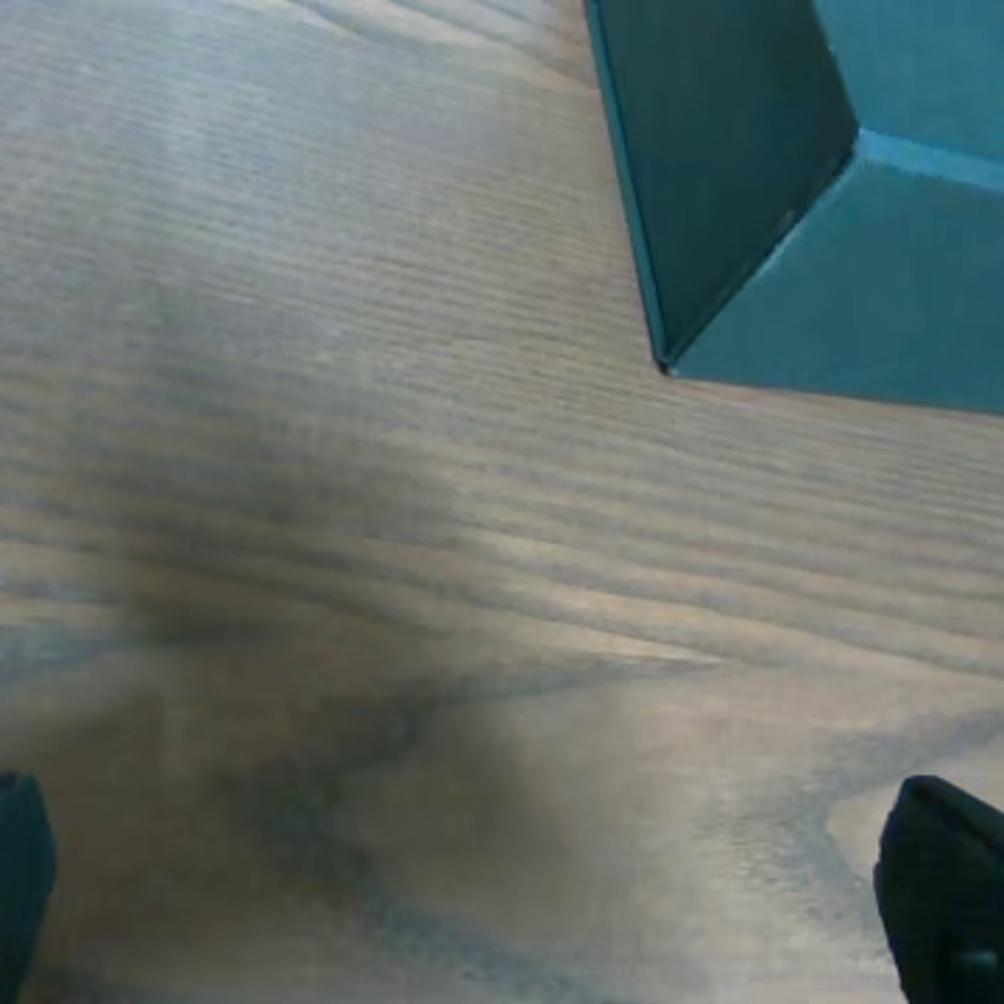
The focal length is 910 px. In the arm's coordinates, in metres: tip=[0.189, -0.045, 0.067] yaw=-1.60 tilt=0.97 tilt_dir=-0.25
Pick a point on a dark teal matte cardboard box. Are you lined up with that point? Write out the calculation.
Dark teal matte cardboard box: at (988, 199)
Spot straight below the gripper: (310, 885)
Gap right in the image ≈ 0.119 m
Gap up in the image ≈ 0.133 m
Image right, in the arm's axes = (cos(yaw), sin(yaw)) = (cos(-1.60), sin(-1.60)) = (-0.029, -1.000)
Image up, in the arm's axes = (-sin(yaw), cos(yaw)) = (1.000, -0.029)
Move = gap right × image right + gap up × image up = 0.119 × (-0.029, -1.000) + 0.133 × (1.000, -0.029) = (0.130, -0.123) m
Goal = tip + move = (0.189, -0.045) + (0.130, -0.123) = (0.319, -0.168) m
Length of the move = √(0.130² + (-0.123)²) = 0.179 m
Lined up (within 0.02 m)? 0.179 ≥ 0.02, so no
